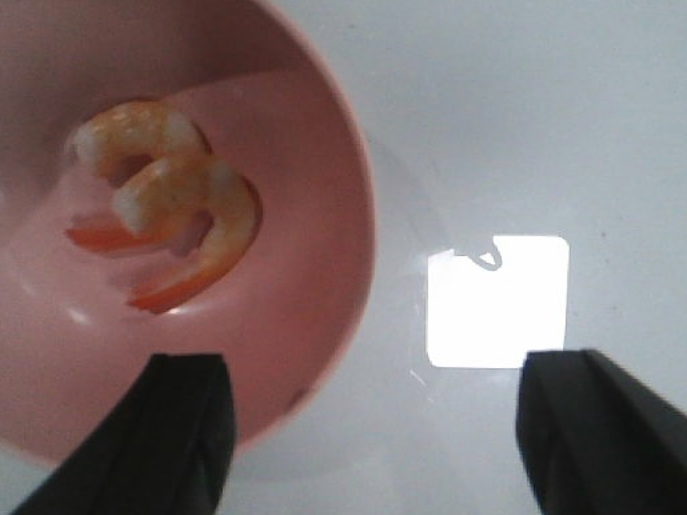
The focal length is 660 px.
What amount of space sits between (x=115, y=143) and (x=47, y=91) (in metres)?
0.02

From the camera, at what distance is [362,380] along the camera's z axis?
0.24 m

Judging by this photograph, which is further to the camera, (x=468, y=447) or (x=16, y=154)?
(x=468, y=447)

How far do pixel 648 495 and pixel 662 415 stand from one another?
0.01 meters

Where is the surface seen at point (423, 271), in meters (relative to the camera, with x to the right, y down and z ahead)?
(0.028, 0.005, 0.228)

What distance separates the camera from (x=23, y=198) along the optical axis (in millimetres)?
213

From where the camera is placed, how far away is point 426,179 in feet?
0.72

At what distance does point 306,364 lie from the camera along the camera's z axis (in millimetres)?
180

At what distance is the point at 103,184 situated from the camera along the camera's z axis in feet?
0.71

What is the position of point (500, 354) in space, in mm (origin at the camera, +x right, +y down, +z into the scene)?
(56, 34, 234)

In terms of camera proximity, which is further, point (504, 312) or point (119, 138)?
point (504, 312)

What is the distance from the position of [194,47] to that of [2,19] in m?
0.05

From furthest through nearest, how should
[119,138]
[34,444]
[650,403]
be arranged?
1. [119,138]
2. [34,444]
3. [650,403]

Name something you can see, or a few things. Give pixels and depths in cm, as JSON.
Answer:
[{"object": "pink bowl", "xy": [284, 80], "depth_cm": 18.1}, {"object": "shrimp", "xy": [171, 207], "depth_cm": 20.5}]

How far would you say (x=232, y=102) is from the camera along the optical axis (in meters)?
0.20

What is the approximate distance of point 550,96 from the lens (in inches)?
8.37

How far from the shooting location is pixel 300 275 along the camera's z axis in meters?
0.20

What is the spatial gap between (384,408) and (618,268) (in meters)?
0.10
